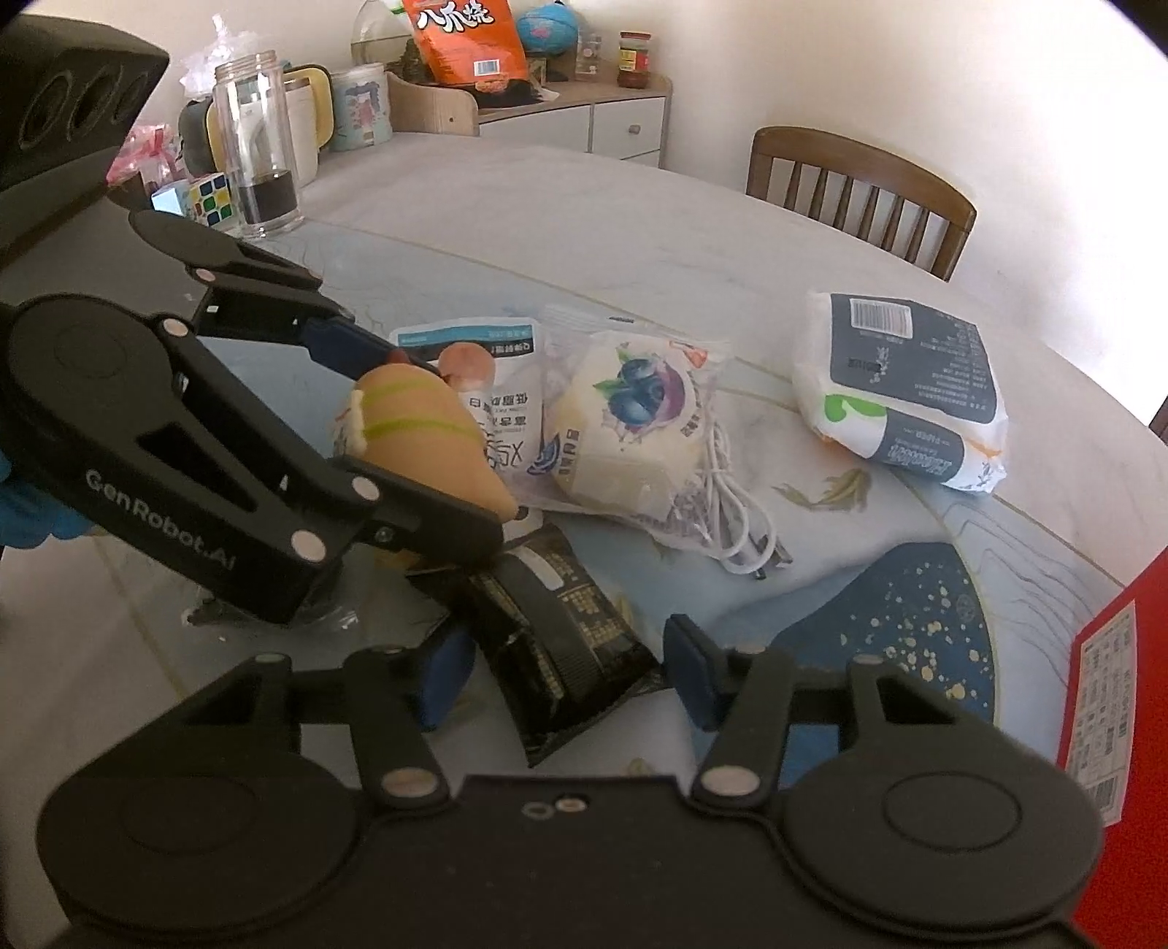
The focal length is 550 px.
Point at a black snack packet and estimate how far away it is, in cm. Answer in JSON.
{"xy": [566, 657], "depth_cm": 14.1}
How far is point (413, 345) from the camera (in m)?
0.235
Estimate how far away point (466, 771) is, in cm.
14.4
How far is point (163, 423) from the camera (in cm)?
7.9
